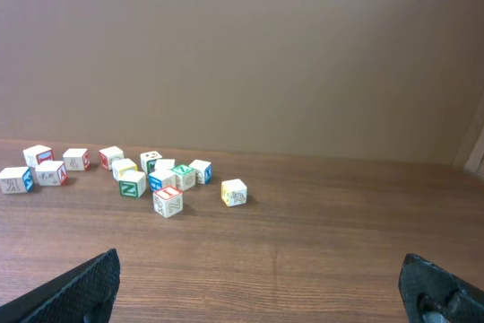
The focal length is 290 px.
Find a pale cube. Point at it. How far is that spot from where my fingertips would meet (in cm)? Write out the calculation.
Where the fingertips would meet: pixel (259, 267), depth ≈ 9.5 cm
Pale cube: pixel (14, 178), depth ≈ 42.0 cm
Ahead = object depth − fingertip depth = 42.0 − 9.5 = 32.5 cm
Right of the fingertips ≈ -35.7 cm
Down from the fingertips ≈ -1.0 cm
Distance = √(ahead² + right² + down²) = √(32.5² + (-35.7)² + (-1.0)²) = 48.3 cm
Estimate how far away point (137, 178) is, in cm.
44.2
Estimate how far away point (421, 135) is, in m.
0.65
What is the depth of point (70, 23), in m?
0.52
